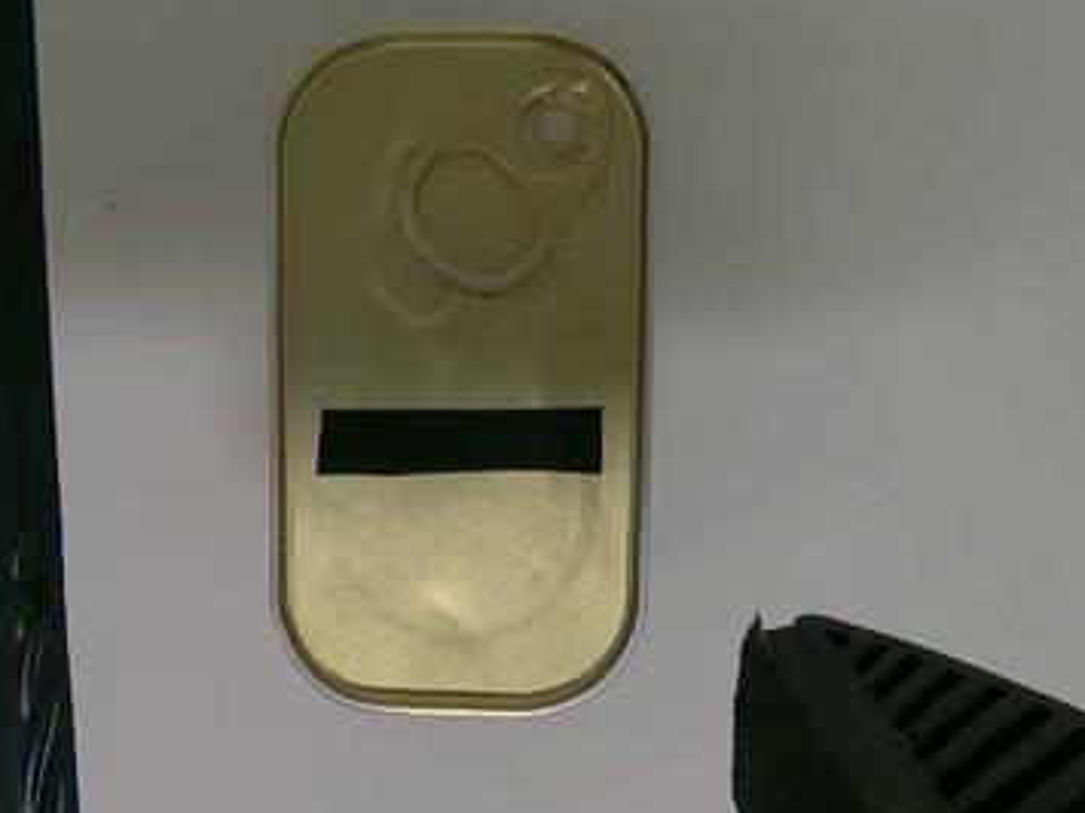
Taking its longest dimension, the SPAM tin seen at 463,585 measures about 10.0 centimetres.
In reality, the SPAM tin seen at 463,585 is 5.5 centimetres wide.
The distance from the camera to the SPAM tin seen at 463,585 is 18.4 centimetres.
